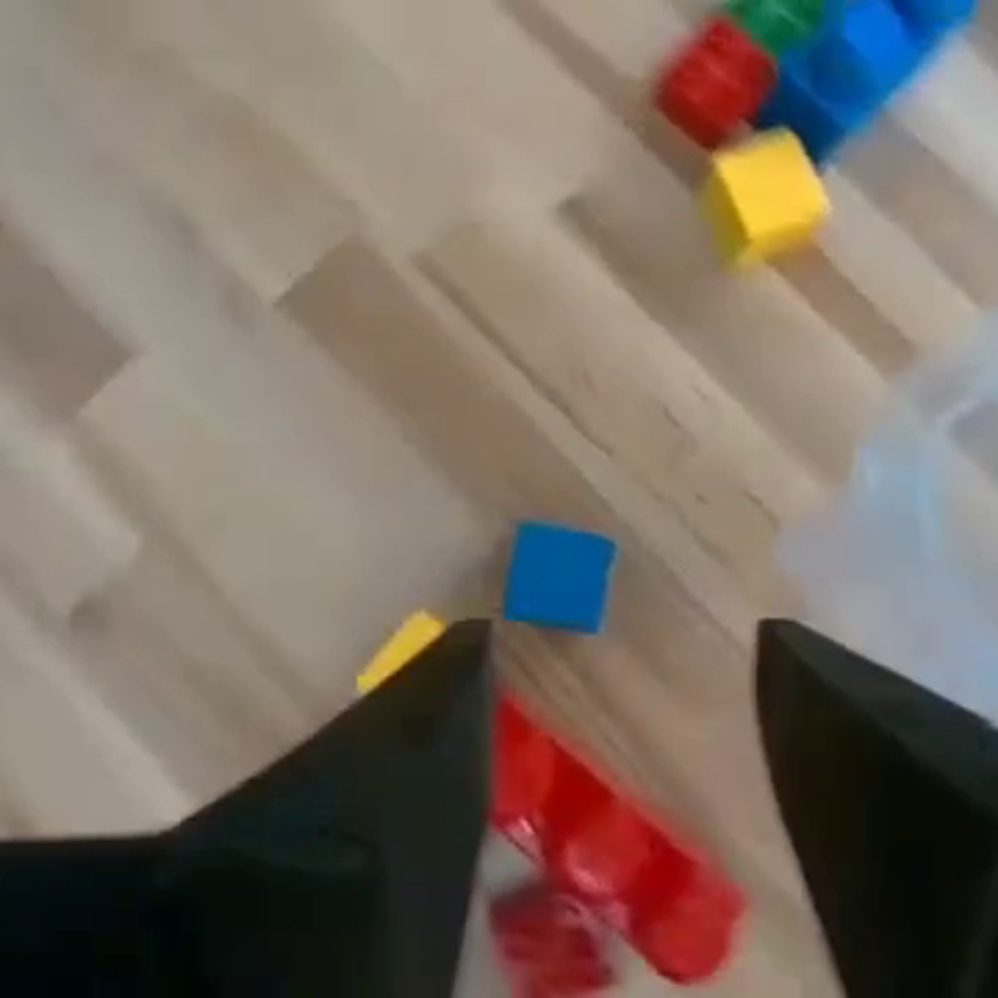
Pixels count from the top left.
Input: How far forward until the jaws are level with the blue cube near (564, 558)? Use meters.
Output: 0.15 m.
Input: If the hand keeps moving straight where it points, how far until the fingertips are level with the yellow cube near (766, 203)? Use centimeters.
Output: 21 cm.
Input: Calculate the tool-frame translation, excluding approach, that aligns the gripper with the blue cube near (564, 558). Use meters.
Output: Left by 0.01 m; down by 0.06 m.
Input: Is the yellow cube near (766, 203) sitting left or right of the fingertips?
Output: Right.
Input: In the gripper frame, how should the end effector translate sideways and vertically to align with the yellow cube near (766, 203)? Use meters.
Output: Right by 0.06 m; up by 0.04 m.
